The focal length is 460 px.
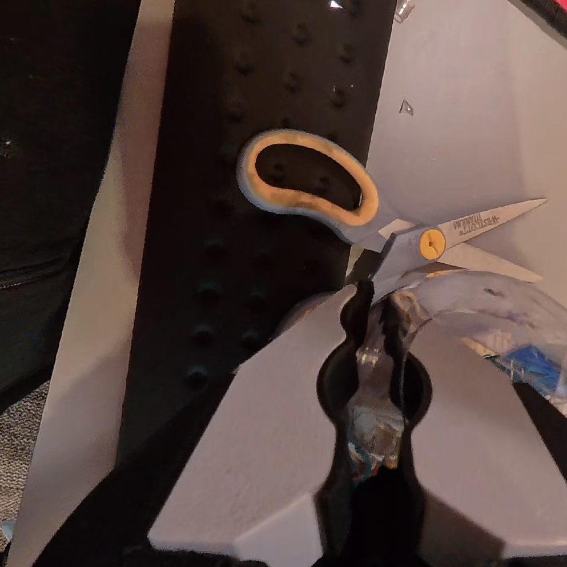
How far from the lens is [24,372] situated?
0.250 metres

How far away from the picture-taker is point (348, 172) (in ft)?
0.773

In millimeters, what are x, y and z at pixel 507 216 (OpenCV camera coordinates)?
(139, -41, 265)

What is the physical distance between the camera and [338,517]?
0.069m

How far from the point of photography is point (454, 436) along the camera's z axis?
2.89 inches

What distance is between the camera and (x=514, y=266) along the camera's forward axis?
0.273 meters

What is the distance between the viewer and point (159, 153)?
0.235 meters

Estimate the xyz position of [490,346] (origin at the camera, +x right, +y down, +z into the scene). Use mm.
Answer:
(64, 19, 130)

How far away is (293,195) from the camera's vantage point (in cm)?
22.6

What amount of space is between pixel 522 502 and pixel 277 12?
0.232m

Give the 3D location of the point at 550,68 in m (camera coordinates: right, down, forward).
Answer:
(0.165, -0.131, 0.266)

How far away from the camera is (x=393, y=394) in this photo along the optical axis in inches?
4.79

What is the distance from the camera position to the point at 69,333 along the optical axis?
25.9cm
